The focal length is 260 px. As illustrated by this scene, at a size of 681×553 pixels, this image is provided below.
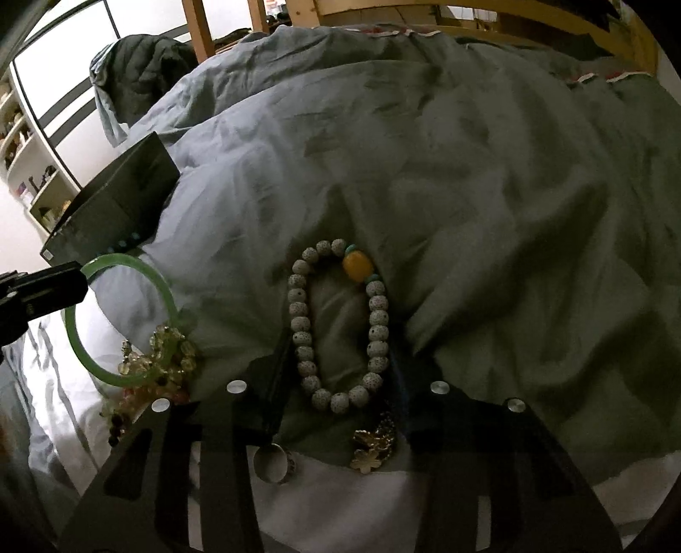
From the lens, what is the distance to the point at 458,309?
90 mm

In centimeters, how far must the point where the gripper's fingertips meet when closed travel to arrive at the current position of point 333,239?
5.4

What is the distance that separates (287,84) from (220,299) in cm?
25.2

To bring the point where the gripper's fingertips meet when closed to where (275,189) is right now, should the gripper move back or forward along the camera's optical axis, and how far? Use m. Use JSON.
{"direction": "forward", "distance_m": 0.030}

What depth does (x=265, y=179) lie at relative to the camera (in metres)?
0.167

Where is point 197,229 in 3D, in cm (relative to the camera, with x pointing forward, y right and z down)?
(15.9, -9.7, -3.1)

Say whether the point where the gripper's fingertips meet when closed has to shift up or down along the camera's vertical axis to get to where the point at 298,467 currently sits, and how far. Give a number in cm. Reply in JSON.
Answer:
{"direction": "down", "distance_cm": 4.1}

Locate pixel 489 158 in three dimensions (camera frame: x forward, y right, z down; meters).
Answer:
(0.133, 0.093, -0.073)

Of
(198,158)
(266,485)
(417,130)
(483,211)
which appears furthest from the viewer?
(198,158)

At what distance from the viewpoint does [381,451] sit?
0.081 meters

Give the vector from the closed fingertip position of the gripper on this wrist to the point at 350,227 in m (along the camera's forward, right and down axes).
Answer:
(0.001, 0.004, -0.060)

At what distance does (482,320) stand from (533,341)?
2.2cm

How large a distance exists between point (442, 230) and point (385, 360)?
0.211ft

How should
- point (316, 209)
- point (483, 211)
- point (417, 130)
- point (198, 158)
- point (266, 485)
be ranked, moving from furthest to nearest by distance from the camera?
1. point (198, 158)
2. point (417, 130)
3. point (316, 209)
4. point (483, 211)
5. point (266, 485)

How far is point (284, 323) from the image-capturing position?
11.9cm

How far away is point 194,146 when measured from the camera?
251 millimetres

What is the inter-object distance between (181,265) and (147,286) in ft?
0.123

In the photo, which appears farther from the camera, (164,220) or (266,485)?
(164,220)

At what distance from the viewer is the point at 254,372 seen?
0.086m

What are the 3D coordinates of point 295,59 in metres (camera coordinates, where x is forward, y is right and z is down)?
(0.242, -0.055, -0.267)

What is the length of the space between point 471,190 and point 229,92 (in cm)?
32.0

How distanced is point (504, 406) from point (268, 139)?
0.234 m

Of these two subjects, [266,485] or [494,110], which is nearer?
[266,485]

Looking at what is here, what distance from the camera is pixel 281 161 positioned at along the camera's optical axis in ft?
0.571

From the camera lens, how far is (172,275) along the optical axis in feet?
0.478

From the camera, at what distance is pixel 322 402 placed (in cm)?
9.5

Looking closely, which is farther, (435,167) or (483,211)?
(435,167)
